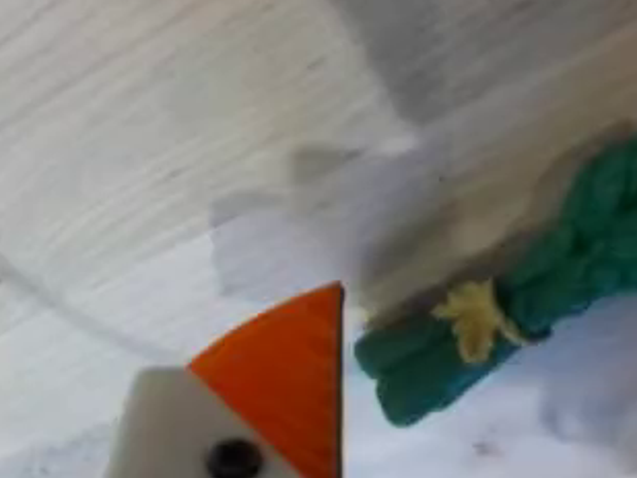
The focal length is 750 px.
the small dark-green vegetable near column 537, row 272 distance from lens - 17.7 centimeters
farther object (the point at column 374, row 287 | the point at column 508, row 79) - The point at column 374, row 287
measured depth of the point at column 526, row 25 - 16.2 centimeters
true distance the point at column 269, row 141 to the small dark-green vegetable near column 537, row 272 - 7.3 centimeters
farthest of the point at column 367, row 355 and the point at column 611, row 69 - The point at column 367, row 355
